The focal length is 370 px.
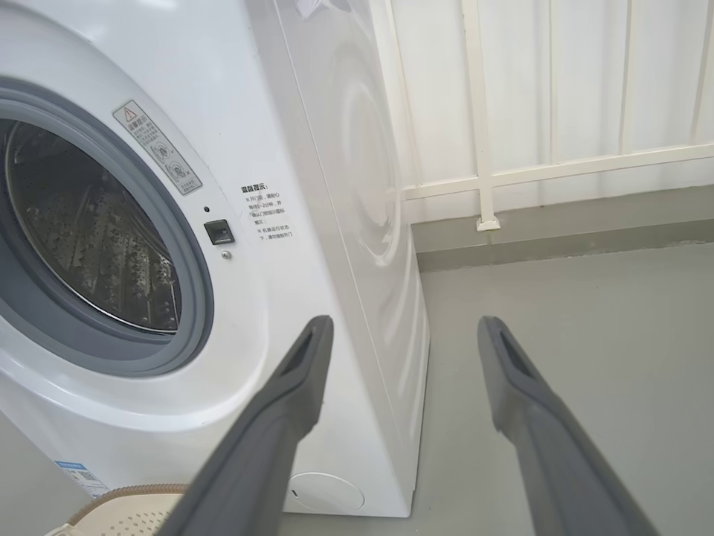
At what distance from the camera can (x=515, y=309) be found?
0.78 m

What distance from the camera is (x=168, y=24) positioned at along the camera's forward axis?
0.754 ft

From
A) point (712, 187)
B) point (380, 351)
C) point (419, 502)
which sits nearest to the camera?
point (380, 351)

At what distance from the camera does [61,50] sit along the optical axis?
26.7 cm

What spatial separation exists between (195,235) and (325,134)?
0.14 meters

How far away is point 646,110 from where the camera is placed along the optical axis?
2.579ft

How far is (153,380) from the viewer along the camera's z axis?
0.46m

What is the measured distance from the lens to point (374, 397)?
37.1 centimetres

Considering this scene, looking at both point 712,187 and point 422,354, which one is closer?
point 422,354

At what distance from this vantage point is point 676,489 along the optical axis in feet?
1.31

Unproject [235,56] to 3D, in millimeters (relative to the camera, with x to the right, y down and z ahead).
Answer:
(-75, -131, 231)

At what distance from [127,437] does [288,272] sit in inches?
14.81

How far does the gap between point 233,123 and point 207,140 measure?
2.5 cm

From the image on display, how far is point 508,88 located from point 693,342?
642 mm

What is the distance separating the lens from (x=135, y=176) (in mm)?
308

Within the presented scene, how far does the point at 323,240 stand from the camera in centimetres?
29.2

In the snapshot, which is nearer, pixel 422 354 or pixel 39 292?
pixel 39 292

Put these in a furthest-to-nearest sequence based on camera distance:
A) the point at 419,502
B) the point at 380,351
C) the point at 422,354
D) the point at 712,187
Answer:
the point at 712,187 > the point at 422,354 > the point at 419,502 > the point at 380,351

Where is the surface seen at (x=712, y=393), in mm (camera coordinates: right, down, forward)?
(535, 191, 485)

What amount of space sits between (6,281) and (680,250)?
4.058 ft

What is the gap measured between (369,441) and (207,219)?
27.5 cm

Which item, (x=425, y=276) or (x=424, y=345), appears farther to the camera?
(x=425, y=276)

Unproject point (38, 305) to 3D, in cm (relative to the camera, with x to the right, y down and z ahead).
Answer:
(-38.2, 4.5, 46.1)
